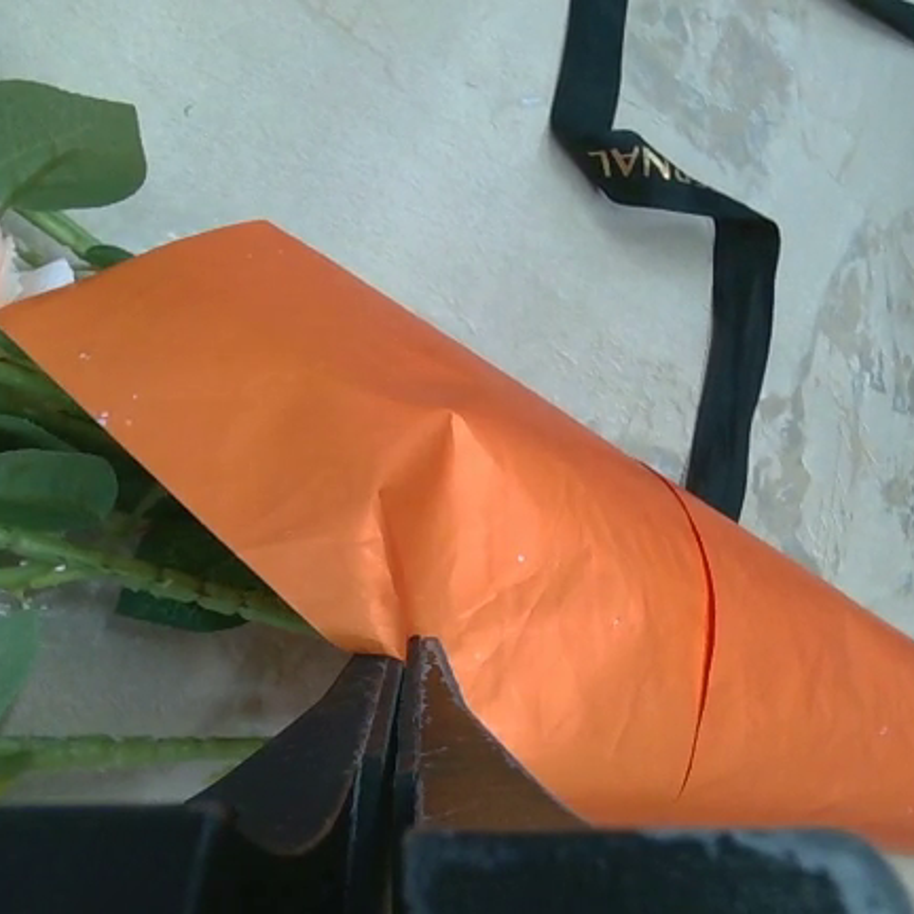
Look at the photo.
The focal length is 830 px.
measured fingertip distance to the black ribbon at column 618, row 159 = 7.7 in.
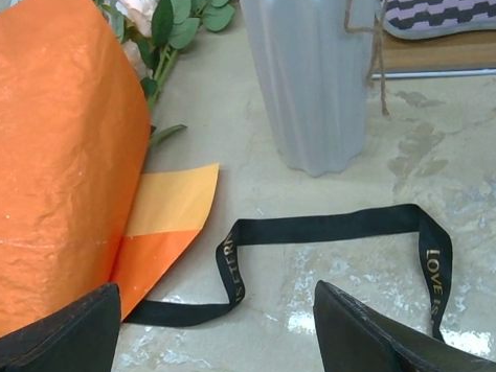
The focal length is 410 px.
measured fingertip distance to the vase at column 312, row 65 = 6.6 in.
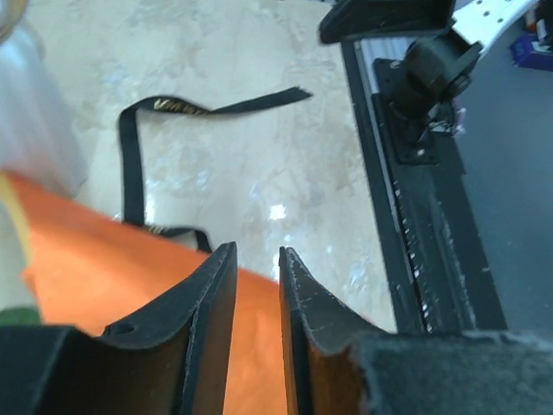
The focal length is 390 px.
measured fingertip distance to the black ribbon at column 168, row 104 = 15.1 in.
